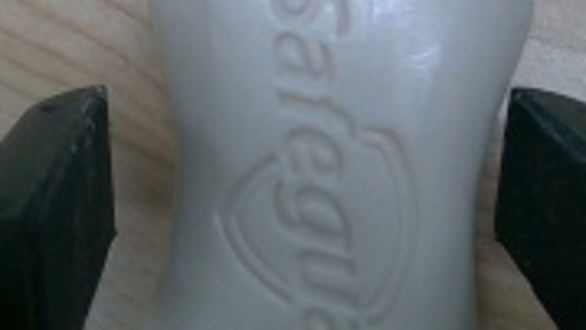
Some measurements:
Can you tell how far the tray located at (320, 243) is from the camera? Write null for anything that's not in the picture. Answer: null
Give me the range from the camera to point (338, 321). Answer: 71 mm.
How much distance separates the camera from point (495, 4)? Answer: 75 mm.
